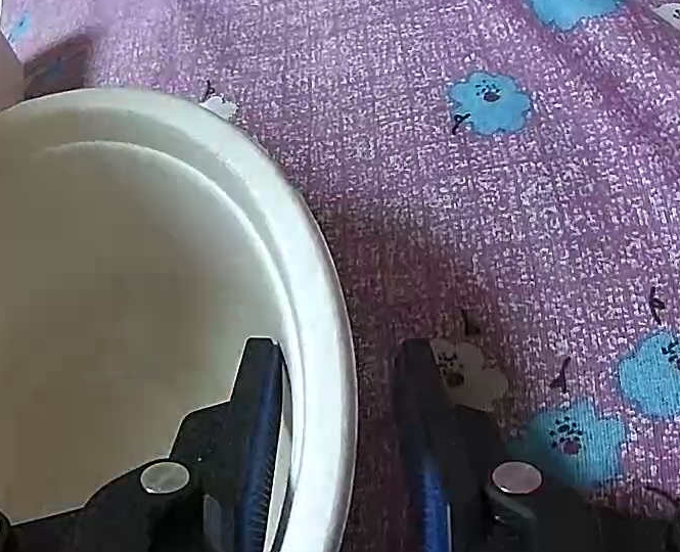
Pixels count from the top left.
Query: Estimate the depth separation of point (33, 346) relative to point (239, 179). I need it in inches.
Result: 1.9
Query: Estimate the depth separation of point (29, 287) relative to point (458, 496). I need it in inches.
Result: 3.1
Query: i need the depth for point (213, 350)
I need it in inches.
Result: 5.8
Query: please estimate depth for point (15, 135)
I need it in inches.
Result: 5.6
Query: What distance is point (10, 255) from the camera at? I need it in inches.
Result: 6.1
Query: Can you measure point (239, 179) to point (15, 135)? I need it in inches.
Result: 2.8
